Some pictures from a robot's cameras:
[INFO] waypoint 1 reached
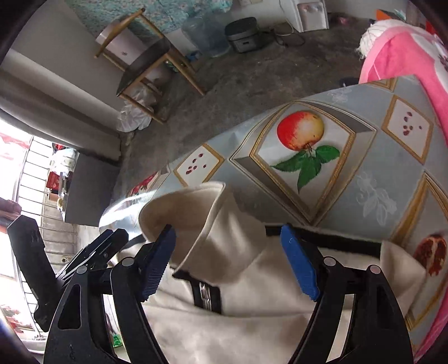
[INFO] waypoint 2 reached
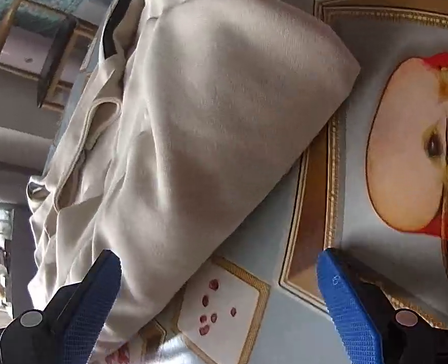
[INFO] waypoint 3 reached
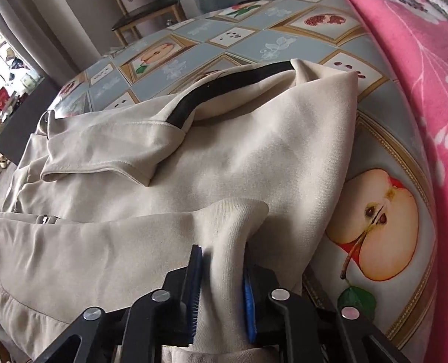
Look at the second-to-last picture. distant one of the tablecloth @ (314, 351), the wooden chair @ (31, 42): wooden chair
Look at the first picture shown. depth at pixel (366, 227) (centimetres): 12.5
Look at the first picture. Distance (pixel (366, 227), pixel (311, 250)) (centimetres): 10.2
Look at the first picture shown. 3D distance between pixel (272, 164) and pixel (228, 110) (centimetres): 79.2
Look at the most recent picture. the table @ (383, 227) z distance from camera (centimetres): 10.8
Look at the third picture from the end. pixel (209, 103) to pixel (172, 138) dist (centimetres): 32.2
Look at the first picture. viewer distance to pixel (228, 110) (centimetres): 88.6
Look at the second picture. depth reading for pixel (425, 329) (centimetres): 6.3
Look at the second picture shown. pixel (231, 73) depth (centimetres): 11.4
